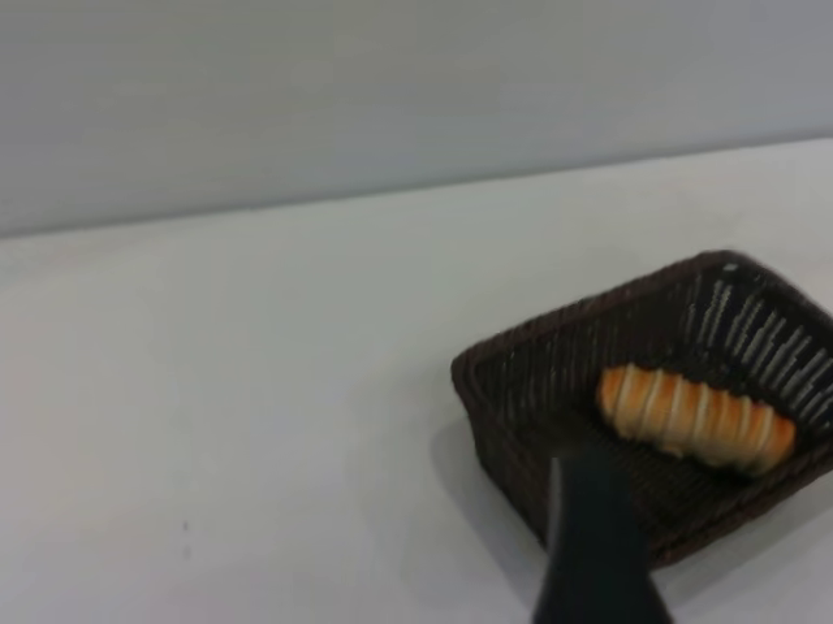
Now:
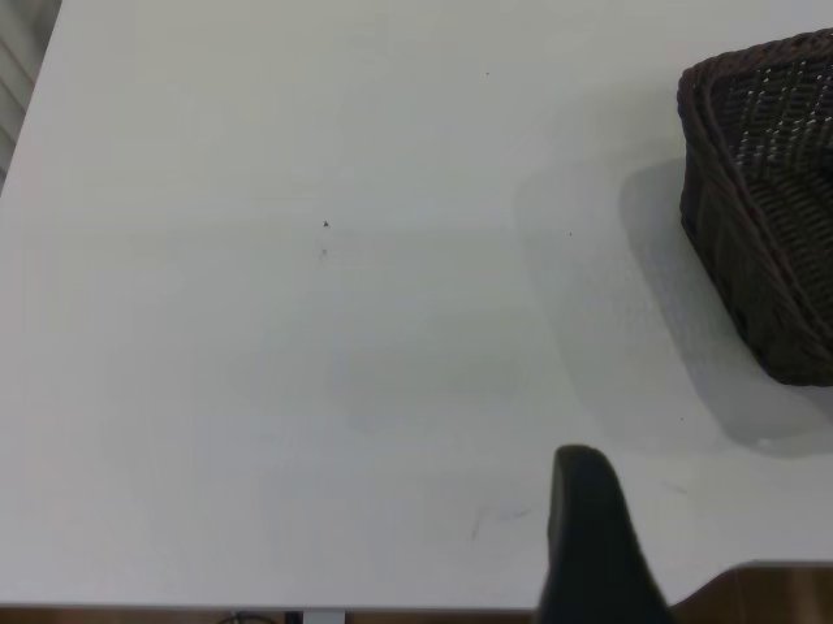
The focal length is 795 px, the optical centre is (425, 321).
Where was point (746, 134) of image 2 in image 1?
[509, 392]
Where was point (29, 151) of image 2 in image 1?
out of view
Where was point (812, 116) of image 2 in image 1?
[553, 370]
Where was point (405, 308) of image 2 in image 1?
[272, 588]
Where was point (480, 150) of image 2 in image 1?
[312, 436]
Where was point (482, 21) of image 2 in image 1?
[294, 333]
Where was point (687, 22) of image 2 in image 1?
[451, 311]
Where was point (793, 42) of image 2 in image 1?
[523, 326]
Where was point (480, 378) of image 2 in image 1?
out of view
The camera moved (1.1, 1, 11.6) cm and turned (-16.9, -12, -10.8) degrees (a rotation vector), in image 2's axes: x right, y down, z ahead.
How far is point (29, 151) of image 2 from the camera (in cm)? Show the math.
Same point in image 1: out of view, so can't triangulate
Estimated depth ≈ 53.9 cm
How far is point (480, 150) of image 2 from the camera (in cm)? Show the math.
Same point in image 1: (312, 436)
Lens distortion: small
Corrected for the turn = (312, 436) rotated by (16.9, 12, 10.8) degrees = (482, 193)
Disparity in y = 193 - 150 = 43 px
Pixels from centre = 193 - 321 = -128 px
Depth = (focal length · move down - pixels from centre · move ahead) / disparity = (795 · 1 - (-128) · 11.6) / 43 = (795 - (-1484.8)) / 43 = 2279.8 / 43 = 53.0 cm
